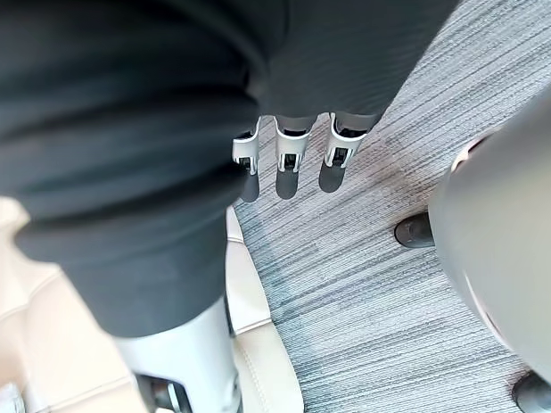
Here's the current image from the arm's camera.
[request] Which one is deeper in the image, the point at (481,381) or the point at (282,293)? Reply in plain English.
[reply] The point at (282,293).
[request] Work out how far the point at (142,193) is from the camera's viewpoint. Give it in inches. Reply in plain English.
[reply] 1.9in.
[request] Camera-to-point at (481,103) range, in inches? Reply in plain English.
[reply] I'd say 20.1in.
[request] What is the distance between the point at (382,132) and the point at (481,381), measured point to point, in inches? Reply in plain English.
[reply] About 19.7in, straight-line.
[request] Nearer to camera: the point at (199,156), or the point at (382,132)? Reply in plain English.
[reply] The point at (199,156), by the look of it.
